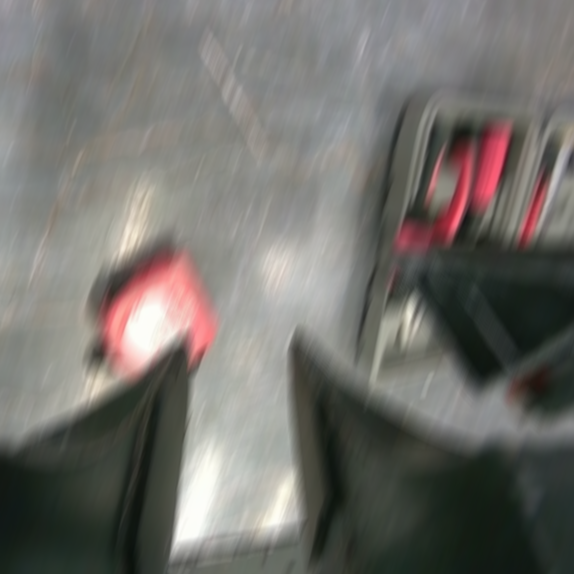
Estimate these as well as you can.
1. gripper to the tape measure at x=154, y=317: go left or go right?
left
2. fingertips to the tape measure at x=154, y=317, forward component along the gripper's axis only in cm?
6.7
